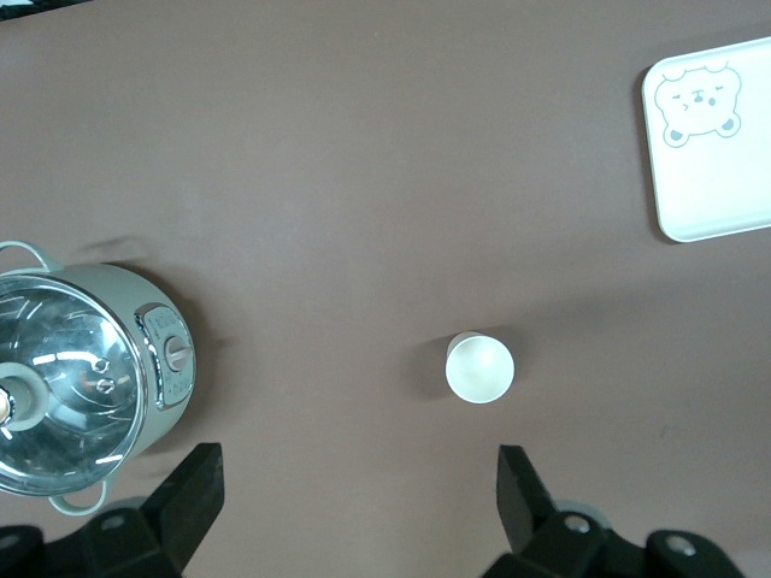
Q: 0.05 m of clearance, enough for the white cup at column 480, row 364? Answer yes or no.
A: no
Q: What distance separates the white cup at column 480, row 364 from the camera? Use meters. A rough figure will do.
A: About 0.52 m.
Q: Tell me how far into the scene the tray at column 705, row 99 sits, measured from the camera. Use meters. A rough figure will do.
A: Estimated at 0.56 m.
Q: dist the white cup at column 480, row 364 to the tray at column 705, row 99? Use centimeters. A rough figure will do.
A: It's about 42 cm.
